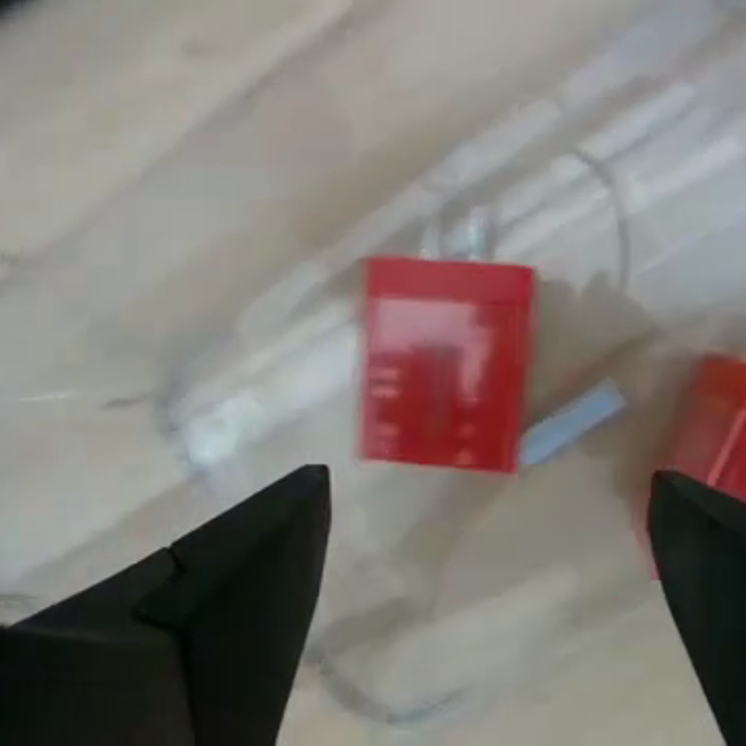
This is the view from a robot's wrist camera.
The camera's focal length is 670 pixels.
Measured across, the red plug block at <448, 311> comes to 0.043m.
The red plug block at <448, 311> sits 0.175m from the camera.
